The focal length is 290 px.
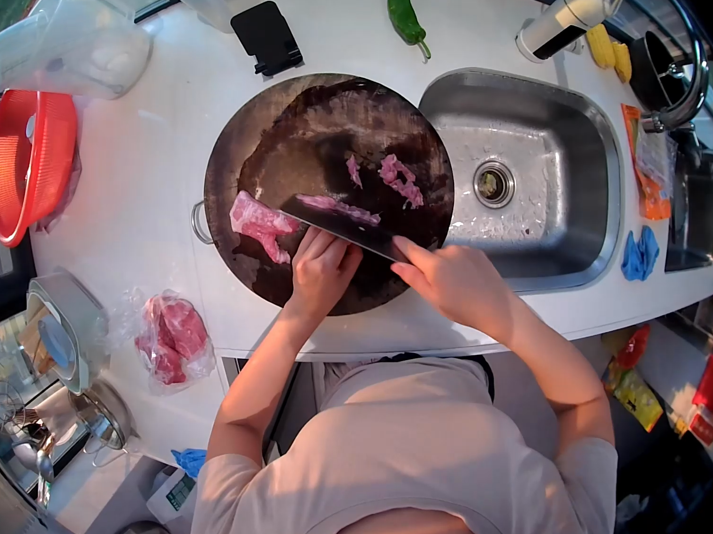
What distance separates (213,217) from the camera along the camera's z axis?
1.228ft

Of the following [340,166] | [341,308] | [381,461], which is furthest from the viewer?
[341,308]

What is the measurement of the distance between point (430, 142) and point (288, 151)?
184 millimetres

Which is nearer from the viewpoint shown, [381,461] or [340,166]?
[381,461]

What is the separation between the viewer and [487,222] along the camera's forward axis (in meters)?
0.623

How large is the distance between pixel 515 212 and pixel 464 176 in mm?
155

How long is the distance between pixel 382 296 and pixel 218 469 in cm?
30.1

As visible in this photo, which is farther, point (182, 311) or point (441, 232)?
point (182, 311)

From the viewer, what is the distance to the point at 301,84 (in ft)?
1.067

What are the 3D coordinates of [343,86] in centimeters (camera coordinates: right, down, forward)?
(-1.2, -23.4, 32.6)

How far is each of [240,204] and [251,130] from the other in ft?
0.341

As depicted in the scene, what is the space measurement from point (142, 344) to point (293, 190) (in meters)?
0.386

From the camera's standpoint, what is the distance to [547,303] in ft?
1.397

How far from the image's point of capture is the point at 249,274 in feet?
1.299

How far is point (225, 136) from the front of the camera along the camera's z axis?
344 millimetres

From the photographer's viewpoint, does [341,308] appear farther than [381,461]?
Yes

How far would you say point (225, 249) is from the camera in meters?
0.385

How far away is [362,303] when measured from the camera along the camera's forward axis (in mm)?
406

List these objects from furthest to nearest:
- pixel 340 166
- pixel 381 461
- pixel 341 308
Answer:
pixel 341 308 → pixel 340 166 → pixel 381 461

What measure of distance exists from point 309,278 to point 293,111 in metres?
0.219

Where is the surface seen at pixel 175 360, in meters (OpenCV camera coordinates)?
(-0.338, 0.180, 0.453)

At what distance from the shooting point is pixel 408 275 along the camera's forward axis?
0.292 m

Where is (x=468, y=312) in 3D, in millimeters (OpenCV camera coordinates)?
(106, 43, 259)
